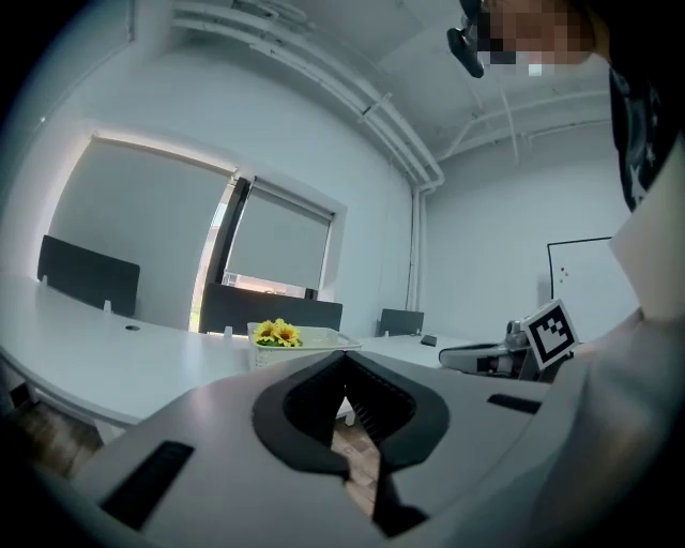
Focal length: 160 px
Distance of the flowers @ (277, 334) from the lens, in m? Tell me briefly.
Roughly 0.46 metres.

Which is nearest the camera out of the surface at (271, 288) and the surface at (472, 218)? Tell me briefly.
That would be the surface at (271, 288).

How much farther off is the surface at (380, 212) than the surface at (361, 292), in m? Tell me briefly.
Looks like 0.24 metres.

Estimate, in the real 3D scene, the distance from the flowers @ (277, 334) to the surface at (378, 314). Measure in m. Tell me briefly.
Close to 1.14 metres.

